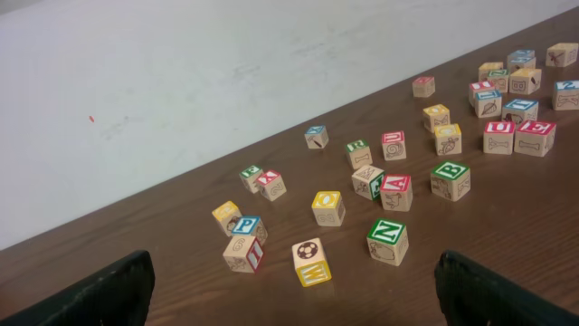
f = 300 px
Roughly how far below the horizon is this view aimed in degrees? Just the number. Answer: 29
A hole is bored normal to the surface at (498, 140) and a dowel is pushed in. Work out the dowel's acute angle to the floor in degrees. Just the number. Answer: 1
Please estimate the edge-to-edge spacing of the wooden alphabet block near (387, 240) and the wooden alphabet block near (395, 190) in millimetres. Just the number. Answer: 44
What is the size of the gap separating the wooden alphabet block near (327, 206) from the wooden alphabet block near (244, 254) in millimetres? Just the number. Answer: 71
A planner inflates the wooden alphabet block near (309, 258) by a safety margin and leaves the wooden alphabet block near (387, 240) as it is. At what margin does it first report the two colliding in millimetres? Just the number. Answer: 42
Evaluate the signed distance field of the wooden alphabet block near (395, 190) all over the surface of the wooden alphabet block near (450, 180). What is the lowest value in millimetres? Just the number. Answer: 23
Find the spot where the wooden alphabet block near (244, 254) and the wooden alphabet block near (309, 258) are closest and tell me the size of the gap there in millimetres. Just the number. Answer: 52
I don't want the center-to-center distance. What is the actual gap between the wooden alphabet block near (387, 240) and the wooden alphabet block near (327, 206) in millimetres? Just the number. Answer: 56
